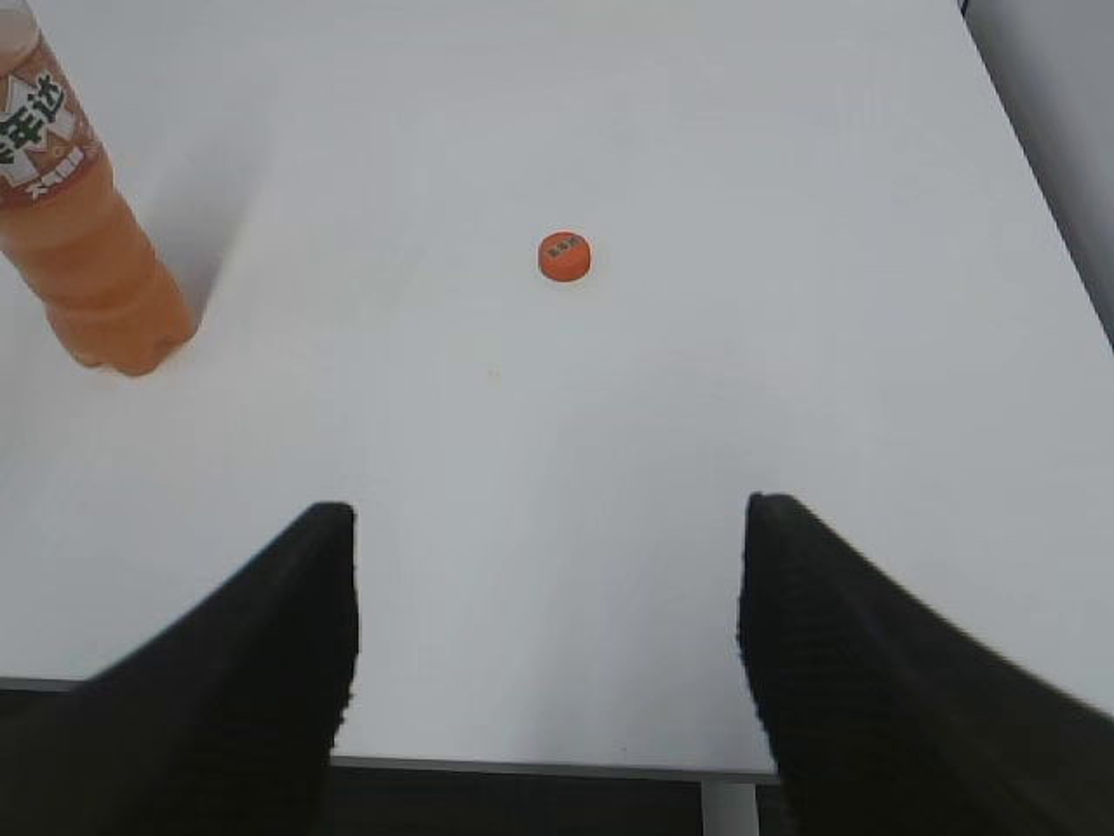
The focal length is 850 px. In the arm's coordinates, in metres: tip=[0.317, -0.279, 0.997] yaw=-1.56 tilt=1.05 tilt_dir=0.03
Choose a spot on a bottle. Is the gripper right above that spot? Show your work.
Bottle: pixel (117, 312)
Spot straight below the gripper: (559, 833)
Offset right in the image ≈ -0.198 m
Offset up in the image ≈ 0.209 m
Image right, in the arm's axes = (cos(yaw), sin(yaw)) = (cos(-1.56), sin(-1.56)) = (0.011, -1.000)
Image up, in the arm's axes = (-sin(yaw), cos(yaw)) = (1.000, 0.011)
Move = offset right × image right + offset up × image up = -0.198 × (0.011, -1.000) + 0.209 × (1.000, 0.011) = (0.207, 0.200) m
Goal = tip + move = (0.317, -0.279) + (0.207, 0.200) = (0.524, -0.079) m
Distance to move = √(0.207² + 0.200²) = 0.288 m
Lined up (within 0.02 m)? 0.288 ≥ 0.02, so no
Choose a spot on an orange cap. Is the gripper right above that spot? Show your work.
Orange cap: pixel (563, 253)
Spot straight below the gripper: (559, 833)
Offset right in the image ≈ 0.007 m
Offset up in the image ≈ 0.276 m
Image right, in the arm's axes = (cos(yaw), sin(yaw)) = (cos(-1.56), sin(-1.56)) = (0.011, -1.000)
Image up, in the arm's axes = (-sin(yaw), cos(yaw)) = (1.000, 0.011)
Move = offset right × image right + offset up × image up = 0.007 × (0.011, -1.000) + 0.276 × (1.000, 0.011) = (0.276, -0.004) m
Goal = tip + move = (0.317, -0.279) + (0.276, -0.004) = (0.593, -0.283) m
Distance to move = √(0.276² + (-0.004)²) = 0.276 m
Lined up (within 0.02 m)? 0.276 ≥ 0.02, so no
